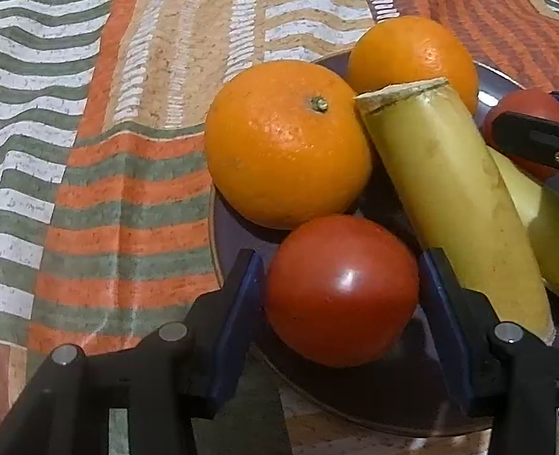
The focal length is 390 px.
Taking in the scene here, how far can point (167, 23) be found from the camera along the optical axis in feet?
0.688

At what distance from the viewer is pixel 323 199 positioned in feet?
0.432

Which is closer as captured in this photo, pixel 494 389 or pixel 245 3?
pixel 494 389

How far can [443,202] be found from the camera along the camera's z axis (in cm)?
11.1

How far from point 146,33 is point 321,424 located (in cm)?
22.5

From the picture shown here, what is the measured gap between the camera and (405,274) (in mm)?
109

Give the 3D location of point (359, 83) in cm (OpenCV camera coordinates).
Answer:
(3.2, -5.9, 14.7)

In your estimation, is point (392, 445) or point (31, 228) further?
point (31, 228)

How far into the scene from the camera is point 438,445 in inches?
4.91

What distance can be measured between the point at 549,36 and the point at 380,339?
26.9 centimetres

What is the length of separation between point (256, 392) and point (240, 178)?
8.1 cm

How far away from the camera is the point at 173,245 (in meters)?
0.166

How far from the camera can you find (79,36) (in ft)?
0.708

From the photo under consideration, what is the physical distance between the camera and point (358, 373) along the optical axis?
13.4cm

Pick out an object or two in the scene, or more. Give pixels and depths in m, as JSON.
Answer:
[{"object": "round red tomato", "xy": [342, 289], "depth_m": 0.101}, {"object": "striped patchwork bedspread", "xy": [93, 69], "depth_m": 0.206}, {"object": "dark purple round plate", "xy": [375, 390], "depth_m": 0.130}]

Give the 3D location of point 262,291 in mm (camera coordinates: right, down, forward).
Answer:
(-6, 20, 122)

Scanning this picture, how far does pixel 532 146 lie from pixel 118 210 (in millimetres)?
179

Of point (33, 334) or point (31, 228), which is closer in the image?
point (33, 334)
